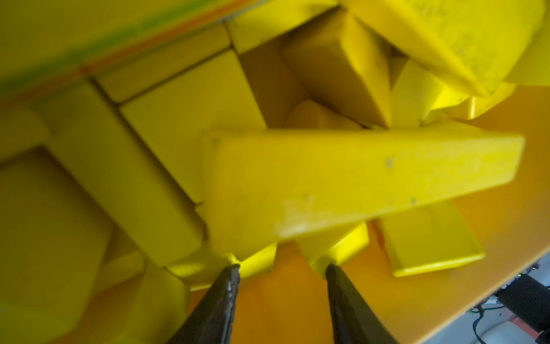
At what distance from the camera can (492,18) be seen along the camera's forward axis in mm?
53

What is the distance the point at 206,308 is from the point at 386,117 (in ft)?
0.312

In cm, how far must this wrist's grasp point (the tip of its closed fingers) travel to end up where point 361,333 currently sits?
4.5

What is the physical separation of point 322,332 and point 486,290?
0.278 ft

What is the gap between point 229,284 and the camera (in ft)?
0.272

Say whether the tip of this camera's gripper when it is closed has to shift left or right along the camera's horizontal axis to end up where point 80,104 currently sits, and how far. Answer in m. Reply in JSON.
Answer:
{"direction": "left", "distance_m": 0.051}

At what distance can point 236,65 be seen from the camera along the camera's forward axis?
5.6 cm

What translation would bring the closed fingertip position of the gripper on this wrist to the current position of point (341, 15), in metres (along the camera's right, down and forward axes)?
(0.018, -0.092, -0.040)

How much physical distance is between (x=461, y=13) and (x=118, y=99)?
0.094 metres

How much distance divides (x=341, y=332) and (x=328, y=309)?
0.093 feet

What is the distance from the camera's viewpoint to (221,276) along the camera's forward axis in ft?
0.282

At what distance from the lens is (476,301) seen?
95 mm

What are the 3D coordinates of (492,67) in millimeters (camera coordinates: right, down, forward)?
(68, -30, 61)

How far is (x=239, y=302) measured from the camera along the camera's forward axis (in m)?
0.112

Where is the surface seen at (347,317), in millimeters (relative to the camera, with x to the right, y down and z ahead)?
(25, 49, 68)

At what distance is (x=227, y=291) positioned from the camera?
0.080 meters

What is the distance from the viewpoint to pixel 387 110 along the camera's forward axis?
7.7 cm

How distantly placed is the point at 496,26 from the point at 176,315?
145mm

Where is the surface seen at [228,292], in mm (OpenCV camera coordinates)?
(-21, 48, 81)

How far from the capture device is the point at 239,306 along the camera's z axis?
4.34 inches
